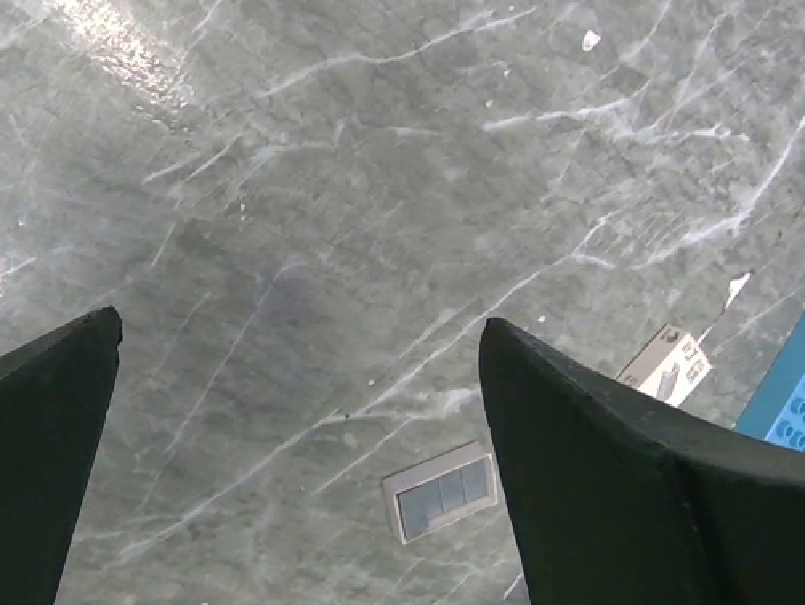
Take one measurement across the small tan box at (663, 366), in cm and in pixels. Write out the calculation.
Actual span: about 3.4 cm
Opposite edges: (645, 348), (690, 392)
Span in pixels = sqrt((690 - 645)^2 + (392 - 348)^2) = 63 px
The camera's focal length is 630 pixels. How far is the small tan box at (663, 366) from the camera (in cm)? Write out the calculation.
Distance from the camera = focal length * actual span / span in pixels = 630 * 3.4 / 63 = 34.0 cm
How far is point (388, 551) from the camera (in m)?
0.312
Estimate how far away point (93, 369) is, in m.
0.133
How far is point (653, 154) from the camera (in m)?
0.318
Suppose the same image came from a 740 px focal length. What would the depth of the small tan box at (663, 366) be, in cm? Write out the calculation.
Distance from the camera = focal length * actual span / span in pixels = 740 * 3.4 / 63 = 39.9 cm
